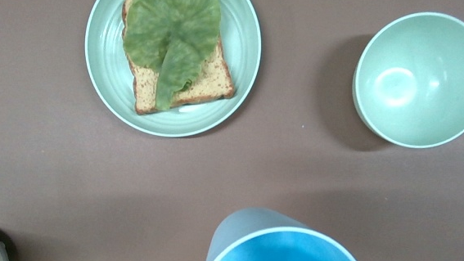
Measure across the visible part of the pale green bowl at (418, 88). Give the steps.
Physical size ≈ 13.4 cm
Edge pixels: (417, 13), (417, 147)
Size in the image = 147 - 13 = 134 px
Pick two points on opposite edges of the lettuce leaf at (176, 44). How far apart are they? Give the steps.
Physical size ≈ 10.3 cm
Edge pixels: (123, 44), (216, 44)
Size in the image = 216 - 123 = 93 px
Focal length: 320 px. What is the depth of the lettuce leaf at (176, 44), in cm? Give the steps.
Distance = focal length · physical size / size in the image = 320 · 10.3 / 93 = 35.4 cm
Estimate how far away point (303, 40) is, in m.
0.371
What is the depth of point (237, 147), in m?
0.386
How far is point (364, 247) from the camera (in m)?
0.392
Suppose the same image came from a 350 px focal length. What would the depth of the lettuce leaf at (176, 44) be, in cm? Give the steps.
Distance = focal length · physical size / size in the image = 350 · 10.3 / 93 = 38.8 cm
